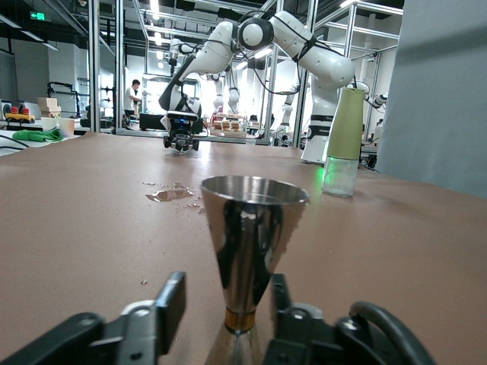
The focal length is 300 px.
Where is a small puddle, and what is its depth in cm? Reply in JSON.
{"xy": [171, 194], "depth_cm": 55.0}
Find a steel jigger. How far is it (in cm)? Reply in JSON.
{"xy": [253, 220], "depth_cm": 12.6}
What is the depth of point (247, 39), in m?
0.96
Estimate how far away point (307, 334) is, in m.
0.11
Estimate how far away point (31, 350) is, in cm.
9.8
